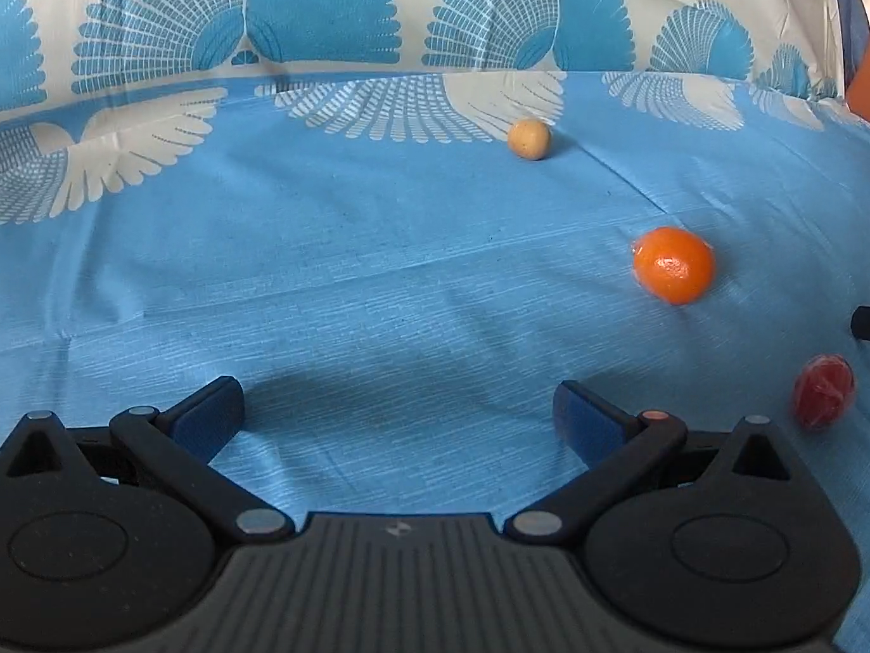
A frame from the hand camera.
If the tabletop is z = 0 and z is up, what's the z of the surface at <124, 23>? Its height is 83mm.
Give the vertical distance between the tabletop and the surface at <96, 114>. Its height is 16mm.
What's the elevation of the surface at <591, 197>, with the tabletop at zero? Its height is 0mm.
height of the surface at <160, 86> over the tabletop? It's 26mm up.
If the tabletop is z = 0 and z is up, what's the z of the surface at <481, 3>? It's 70mm up.
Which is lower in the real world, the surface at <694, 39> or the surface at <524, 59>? It's the surface at <524, 59>.
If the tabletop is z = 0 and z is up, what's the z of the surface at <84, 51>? It's 70mm up.
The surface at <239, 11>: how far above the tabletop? Its height is 73mm.
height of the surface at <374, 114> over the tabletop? It's 0mm up.
